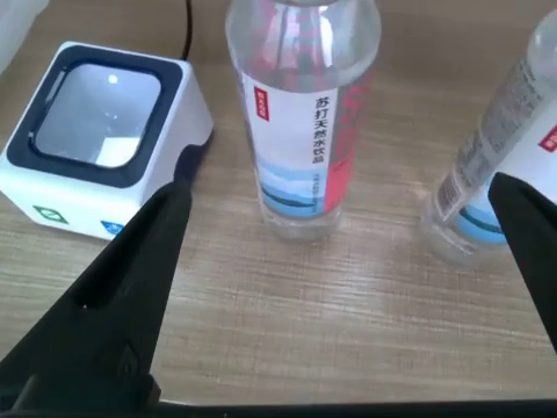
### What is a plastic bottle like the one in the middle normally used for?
Holding drinking water

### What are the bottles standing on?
A light wood-grain surface

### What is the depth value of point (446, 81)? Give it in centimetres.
33.6

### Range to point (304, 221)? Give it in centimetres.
24.4

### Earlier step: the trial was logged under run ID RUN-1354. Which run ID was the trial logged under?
The trial was logged under run ID RUN-1354.

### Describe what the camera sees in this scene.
Two clear plastic bottles with printed labels stand on a light wood-grain surface. To the left is a white box-shaped device with a dark-framed window on top and a black cable behind it. Black gripper fingers reach in from the lower left and the right edge.

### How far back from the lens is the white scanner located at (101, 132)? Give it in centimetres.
25.8

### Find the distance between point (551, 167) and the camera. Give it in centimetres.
14.6

